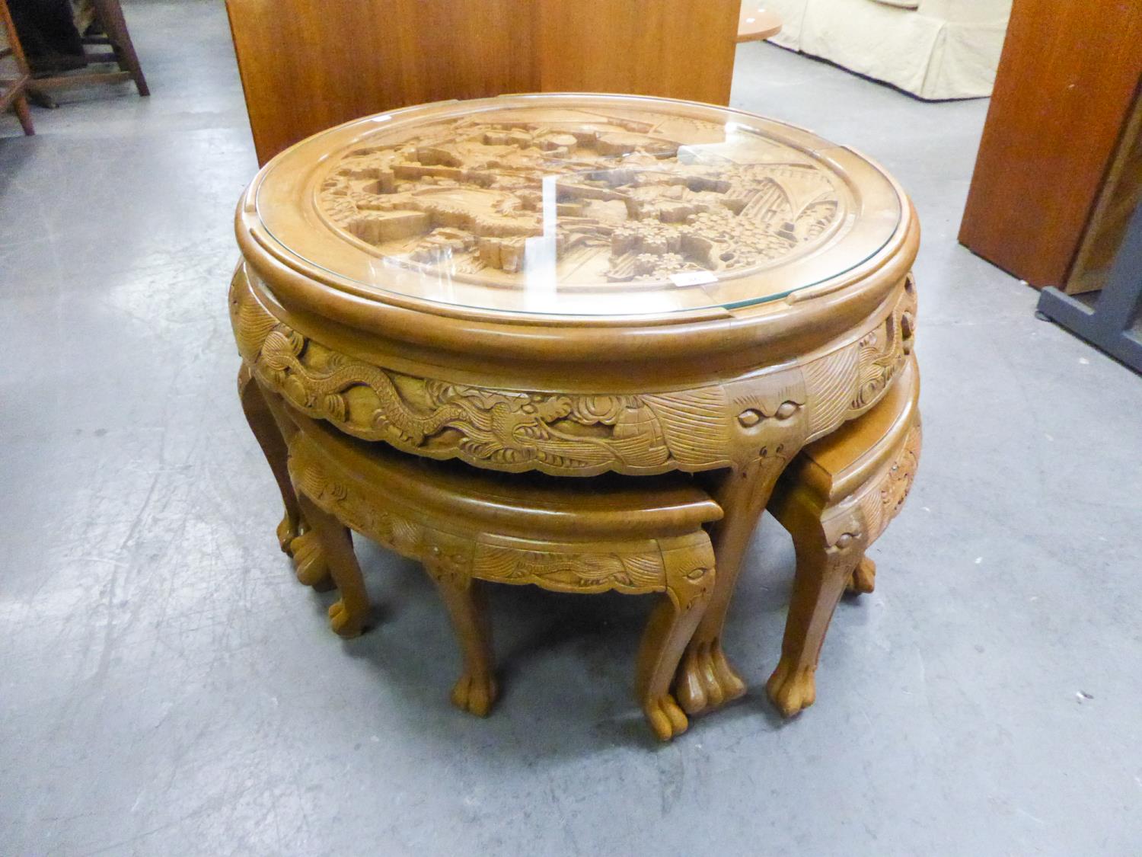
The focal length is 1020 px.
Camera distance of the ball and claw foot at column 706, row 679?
114.4cm
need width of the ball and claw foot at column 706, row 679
8.0cm
